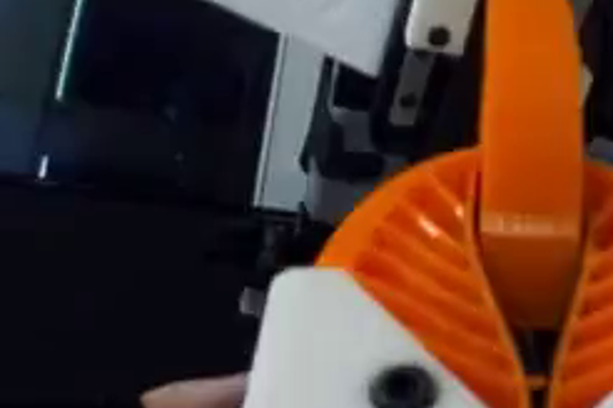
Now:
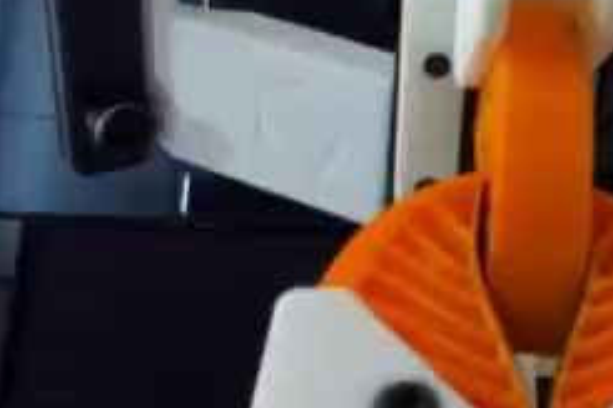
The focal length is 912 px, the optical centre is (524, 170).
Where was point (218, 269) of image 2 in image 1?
[92, 235]
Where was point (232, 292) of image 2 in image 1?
[106, 260]
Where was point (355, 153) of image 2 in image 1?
out of view
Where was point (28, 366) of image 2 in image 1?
out of view
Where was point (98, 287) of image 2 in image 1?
out of view
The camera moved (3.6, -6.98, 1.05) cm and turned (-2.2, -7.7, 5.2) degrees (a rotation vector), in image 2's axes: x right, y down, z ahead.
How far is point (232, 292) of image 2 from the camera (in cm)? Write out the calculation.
Match in image 1: (106, 260)
Lens distortion: small
Without the rotation = (106, 260) rotated by (2.2, 7.7, -5.2) degrees = (255, 251)
Shift in y = 251 - 292 = -41 px
Pixels from centre = 251 - 170 = 81 px
Depth = (focal length * move down - pixels from centre * move ahead) / shift = (912 * (-6.98) - 81 * 1.05) / (-41) = (-6365.76 - 85.05) / (-41) = -6450.81 / (-41) = 157.3 cm
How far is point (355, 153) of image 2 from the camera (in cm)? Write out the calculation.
Match in image 1: out of view, so can't triangulate
Estimated depth ~ 29.1 cm
